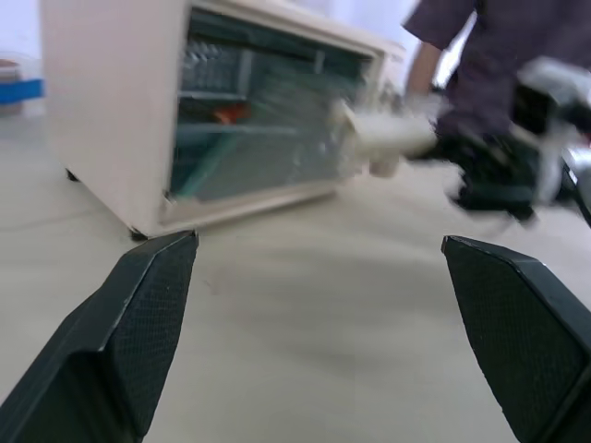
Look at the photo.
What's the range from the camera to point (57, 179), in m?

0.36

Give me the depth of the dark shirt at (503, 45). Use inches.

36

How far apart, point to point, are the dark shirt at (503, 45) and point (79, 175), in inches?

40

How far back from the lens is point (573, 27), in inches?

35

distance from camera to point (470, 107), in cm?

94

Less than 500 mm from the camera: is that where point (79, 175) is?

yes

